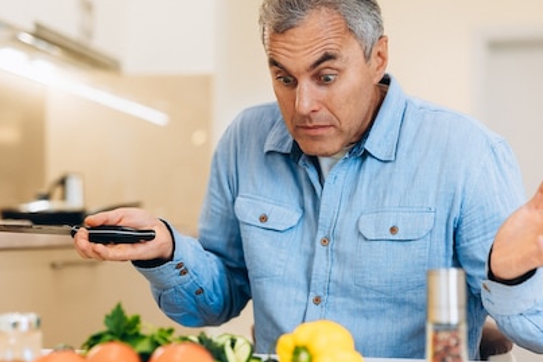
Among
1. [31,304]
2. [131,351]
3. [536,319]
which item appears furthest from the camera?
[31,304]

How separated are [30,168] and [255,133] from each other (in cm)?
227

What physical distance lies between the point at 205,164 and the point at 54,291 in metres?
1.39

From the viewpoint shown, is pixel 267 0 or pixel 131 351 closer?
pixel 131 351

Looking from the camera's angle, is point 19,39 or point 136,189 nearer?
point 19,39

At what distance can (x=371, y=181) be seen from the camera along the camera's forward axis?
177 centimetres

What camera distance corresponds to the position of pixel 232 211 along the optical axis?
1.96 metres

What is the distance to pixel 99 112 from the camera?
4109 millimetres

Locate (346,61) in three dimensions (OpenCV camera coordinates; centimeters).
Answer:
(13, -21, 171)

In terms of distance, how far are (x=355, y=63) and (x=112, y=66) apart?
2.43 metres

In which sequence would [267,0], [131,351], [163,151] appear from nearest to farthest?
[131,351] < [267,0] < [163,151]

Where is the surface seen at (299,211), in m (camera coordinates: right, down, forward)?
(0.05, 0.06, 1.83)

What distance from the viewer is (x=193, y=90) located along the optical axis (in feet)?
13.3

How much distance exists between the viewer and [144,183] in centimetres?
407

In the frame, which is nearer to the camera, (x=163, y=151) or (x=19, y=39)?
(x=19, y=39)

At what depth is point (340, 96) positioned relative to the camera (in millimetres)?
1720

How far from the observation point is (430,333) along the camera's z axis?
3.39ft

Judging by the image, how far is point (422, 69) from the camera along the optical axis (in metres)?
6.07

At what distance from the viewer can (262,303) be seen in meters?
1.82

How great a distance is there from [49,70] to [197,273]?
8.46 ft

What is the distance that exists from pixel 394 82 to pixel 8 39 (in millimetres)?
1903

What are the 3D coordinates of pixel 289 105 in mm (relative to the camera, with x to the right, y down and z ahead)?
(31, -136, 1739)

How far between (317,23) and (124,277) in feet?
5.91
